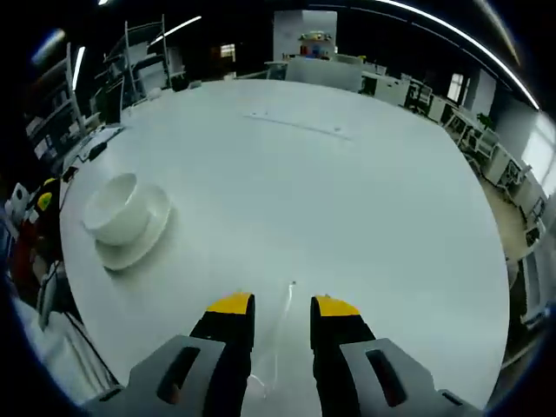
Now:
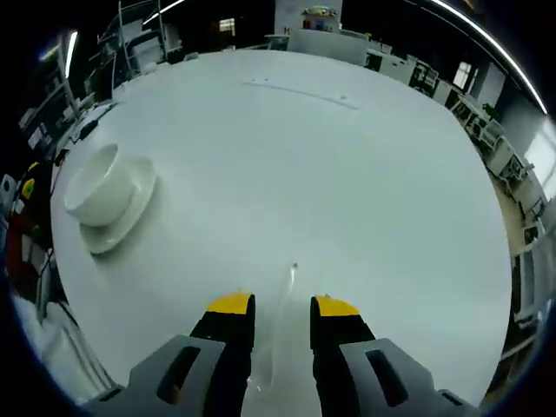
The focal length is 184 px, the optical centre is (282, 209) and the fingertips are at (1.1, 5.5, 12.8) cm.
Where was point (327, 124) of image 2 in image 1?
[322, 157]
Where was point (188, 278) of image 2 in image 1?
[200, 294]
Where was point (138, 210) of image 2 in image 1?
[154, 237]
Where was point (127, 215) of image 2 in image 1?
[143, 240]
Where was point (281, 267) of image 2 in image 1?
[281, 283]
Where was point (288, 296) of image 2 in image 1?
[287, 311]
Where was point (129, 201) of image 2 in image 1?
[145, 226]
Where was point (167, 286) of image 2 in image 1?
[180, 301]
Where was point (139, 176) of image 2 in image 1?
[155, 205]
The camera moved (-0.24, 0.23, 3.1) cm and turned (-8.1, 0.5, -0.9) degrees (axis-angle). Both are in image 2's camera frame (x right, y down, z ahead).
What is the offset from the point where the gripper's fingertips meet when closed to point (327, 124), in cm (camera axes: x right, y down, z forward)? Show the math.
Match in image 1: (322, 157)
Lens distortion: small
Without the rotation = (322, 157) rotated by (8.1, -0.5, 0.9) degrees = (323, 128)
Parallax in x = 323 - 327 = -4 px, too small to triangulate
Depth by eye ≈ 26.7 cm
Right of the camera ≈ 7.2 cm
Down from the camera ≈ -13.7 cm
From the fingertips = (right, down, depth) - fingertips = (7.2, -13.7, 26.7) - (1.1, 5.5, 12.8) = (6.1, -19.2, 13.9) cm
Between the fingers? no
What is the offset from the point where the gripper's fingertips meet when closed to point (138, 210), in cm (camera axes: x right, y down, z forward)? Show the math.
Match in image 1: (154, 237)
Lens distortion: too large to triangulate
Depth by eye ≈ 15.6 cm
Right of the camera ≈ -15.7 cm
Down from the camera ≈ 0.1 cm
From the fingertips = (right, down, depth) - fingertips = (-15.7, 0.1, 15.6) - (1.1, 5.5, 12.8) = (-16.8, -5.4, 2.8) cm
Between the fingers? no
